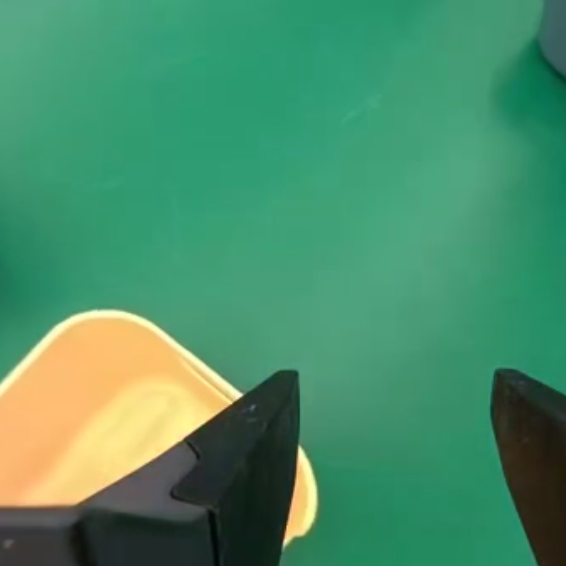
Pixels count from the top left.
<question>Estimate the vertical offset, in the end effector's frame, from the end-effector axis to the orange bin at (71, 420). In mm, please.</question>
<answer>105mm down</answer>
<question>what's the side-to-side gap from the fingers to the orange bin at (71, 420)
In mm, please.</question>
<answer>161mm to the left</answer>
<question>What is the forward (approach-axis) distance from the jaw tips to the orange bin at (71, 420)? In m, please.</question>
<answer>about 0.163m</answer>
